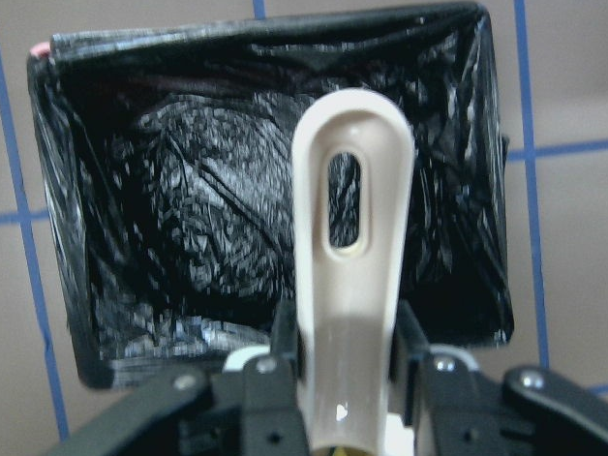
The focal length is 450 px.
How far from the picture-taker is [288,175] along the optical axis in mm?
376

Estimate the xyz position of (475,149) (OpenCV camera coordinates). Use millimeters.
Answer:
(133, -61, 345)

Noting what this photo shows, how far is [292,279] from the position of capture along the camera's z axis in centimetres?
38.1

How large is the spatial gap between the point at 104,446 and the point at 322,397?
93 millimetres

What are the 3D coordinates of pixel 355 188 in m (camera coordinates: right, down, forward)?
(0.044, -0.033, 0.376)

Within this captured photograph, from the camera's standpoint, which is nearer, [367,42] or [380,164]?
[380,164]

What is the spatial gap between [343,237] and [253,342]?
115mm

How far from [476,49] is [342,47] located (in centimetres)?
10.2

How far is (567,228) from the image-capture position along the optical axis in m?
0.426

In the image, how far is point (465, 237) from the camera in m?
0.356

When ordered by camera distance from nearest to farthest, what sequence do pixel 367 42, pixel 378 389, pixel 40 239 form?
1. pixel 378 389
2. pixel 367 42
3. pixel 40 239

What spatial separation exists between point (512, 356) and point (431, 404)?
38.9 cm

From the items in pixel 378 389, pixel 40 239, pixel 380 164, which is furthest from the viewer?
pixel 40 239

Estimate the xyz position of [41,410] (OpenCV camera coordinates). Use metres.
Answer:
(-0.249, 0.173, 0.425)

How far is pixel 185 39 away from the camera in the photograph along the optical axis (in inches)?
12.45

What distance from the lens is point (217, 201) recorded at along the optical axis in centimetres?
37.6

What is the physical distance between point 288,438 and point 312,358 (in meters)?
0.059

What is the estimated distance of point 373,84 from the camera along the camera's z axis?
1.149 ft

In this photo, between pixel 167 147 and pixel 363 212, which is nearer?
pixel 363 212

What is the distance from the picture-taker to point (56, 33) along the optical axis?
1.335 ft

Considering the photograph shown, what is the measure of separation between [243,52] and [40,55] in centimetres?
14.0

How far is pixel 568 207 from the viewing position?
42.5cm

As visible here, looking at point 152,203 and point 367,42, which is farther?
point 152,203
